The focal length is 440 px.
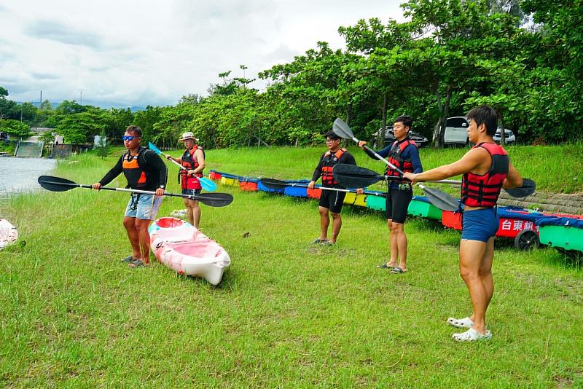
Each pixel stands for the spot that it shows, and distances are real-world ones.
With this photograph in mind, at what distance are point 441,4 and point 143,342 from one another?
12482 mm

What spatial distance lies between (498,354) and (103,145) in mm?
46380

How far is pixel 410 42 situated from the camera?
1377cm

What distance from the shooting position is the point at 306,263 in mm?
5762

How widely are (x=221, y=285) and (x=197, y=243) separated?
0.97 m

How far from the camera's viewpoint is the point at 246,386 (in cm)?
286

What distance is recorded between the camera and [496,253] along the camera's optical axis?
6469 mm

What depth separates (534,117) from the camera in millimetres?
9039

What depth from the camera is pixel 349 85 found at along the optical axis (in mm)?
13695

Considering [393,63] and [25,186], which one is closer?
[393,63]

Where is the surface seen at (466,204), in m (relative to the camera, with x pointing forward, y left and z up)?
(3.62, -1.44, -0.08)

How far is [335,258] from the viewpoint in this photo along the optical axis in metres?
6.09

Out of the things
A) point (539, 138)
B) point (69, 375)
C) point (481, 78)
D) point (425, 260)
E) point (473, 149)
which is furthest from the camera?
point (539, 138)

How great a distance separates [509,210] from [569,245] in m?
1.41

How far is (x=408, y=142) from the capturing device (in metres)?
5.39

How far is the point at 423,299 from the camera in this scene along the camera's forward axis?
4.55 meters

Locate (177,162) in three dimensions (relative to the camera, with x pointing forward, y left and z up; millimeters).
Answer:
(7605, 1973, 548)

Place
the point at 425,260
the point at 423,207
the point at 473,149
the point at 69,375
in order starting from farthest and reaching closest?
the point at 423,207 → the point at 425,260 → the point at 473,149 → the point at 69,375

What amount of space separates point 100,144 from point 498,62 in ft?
139

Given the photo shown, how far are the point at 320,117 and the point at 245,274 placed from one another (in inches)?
519

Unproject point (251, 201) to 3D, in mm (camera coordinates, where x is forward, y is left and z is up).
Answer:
(11758, 1062, -185)

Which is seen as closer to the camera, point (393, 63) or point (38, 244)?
point (38, 244)
